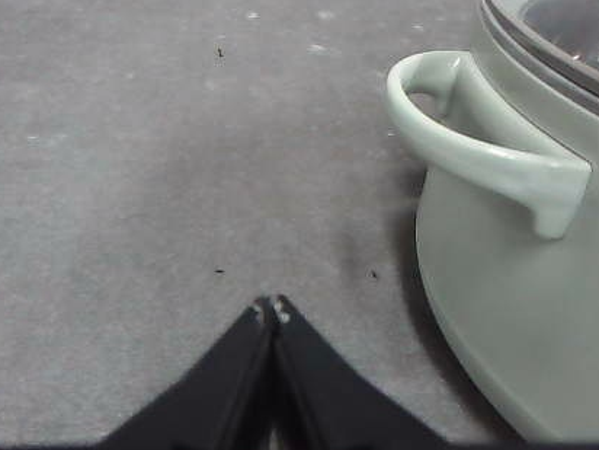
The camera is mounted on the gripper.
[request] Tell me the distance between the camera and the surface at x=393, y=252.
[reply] About 33.1 cm from the camera.
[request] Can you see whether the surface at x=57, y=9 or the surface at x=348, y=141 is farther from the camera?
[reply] Probably the surface at x=57, y=9.
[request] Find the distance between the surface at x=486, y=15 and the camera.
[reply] About 21.2 cm.
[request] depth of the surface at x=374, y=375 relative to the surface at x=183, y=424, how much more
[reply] My estimate is 18.9 cm.
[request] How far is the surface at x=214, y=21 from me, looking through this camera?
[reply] Estimated at 55.2 cm.
